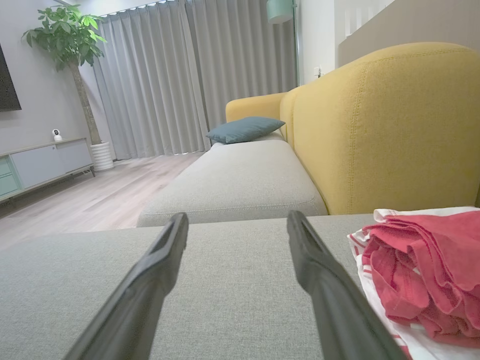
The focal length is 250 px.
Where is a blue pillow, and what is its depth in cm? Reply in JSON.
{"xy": [250, 128], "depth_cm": 174.8}
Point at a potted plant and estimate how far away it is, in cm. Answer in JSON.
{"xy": [66, 36], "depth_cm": 274.4}
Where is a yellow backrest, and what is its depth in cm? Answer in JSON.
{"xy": [392, 120], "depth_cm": 49.4}
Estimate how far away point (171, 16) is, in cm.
333.9
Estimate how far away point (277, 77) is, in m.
3.464
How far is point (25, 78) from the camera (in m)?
2.523
